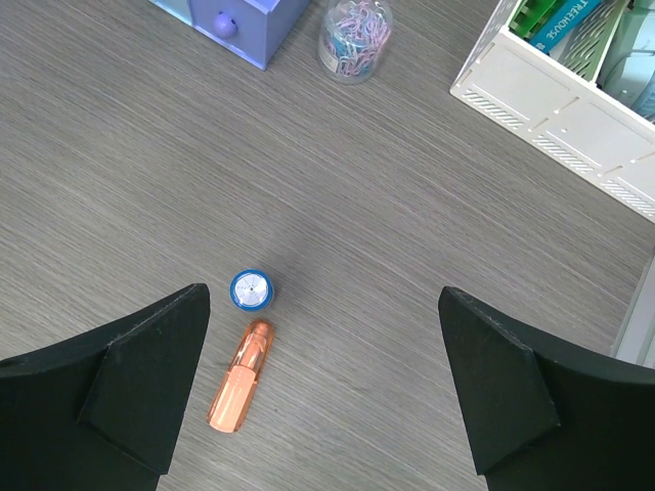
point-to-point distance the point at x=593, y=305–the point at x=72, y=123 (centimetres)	48.8
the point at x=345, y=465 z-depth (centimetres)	31.8
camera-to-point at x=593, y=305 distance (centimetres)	37.2
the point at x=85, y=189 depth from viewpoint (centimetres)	32.1
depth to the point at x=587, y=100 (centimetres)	31.0
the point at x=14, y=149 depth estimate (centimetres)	31.8
